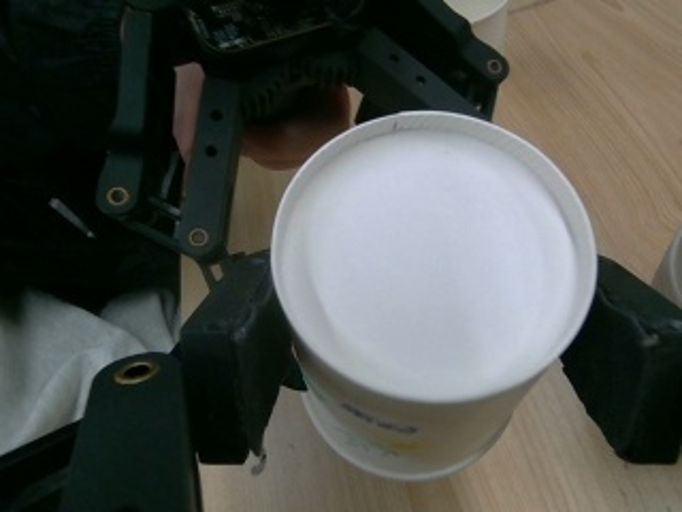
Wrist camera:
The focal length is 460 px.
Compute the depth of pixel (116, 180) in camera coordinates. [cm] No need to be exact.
Looks like 13 cm.

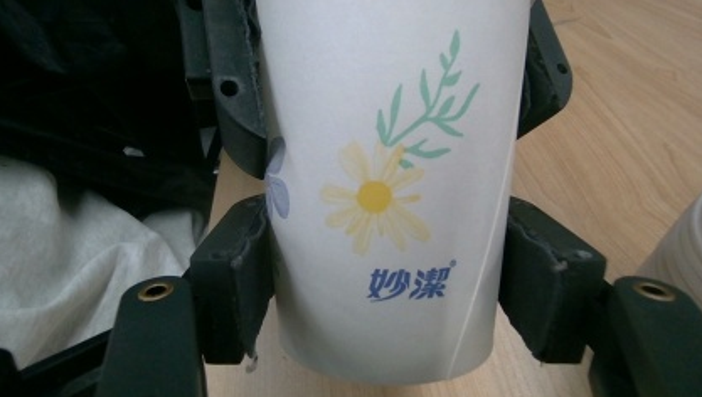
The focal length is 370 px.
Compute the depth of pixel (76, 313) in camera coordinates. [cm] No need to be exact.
Looks like 21 cm.

